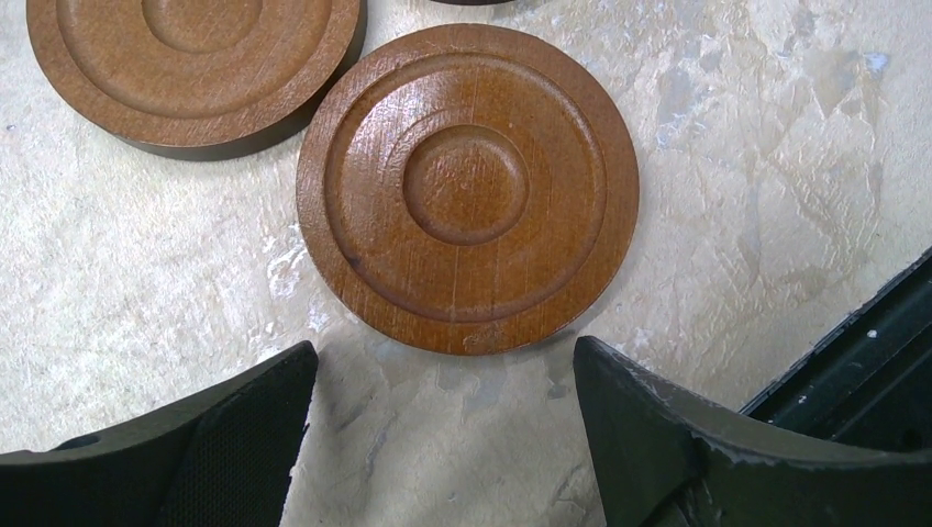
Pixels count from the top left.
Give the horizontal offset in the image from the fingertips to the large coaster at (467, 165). 0.006 meters to the right
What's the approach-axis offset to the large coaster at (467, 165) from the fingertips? 0.050 meters
